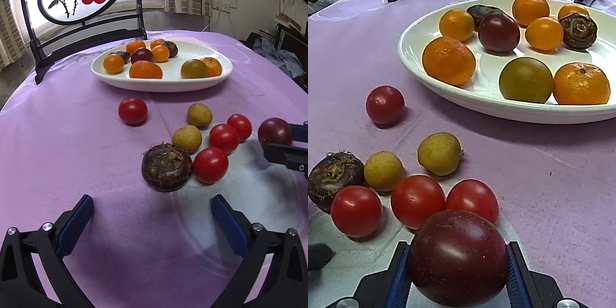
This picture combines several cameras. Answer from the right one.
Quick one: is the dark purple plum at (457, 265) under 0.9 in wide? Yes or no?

no

